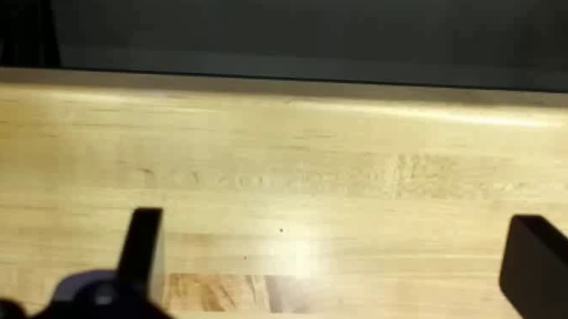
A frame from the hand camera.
* **pixel (321, 179) to pixel (212, 186) dist (cm):** 5.9
* **pixel (101, 220) z-depth (cm):** 33.1
* **pixel (321, 179) z-depth (cm):** 33.9
* **depth to pixel (76, 167) (cm):** 31.8
* **d(pixel (76, 167), pixel (503, 109)) (cm):** 22.9
* **pixel (324, 165) z distance from camera (cm):** 33.7
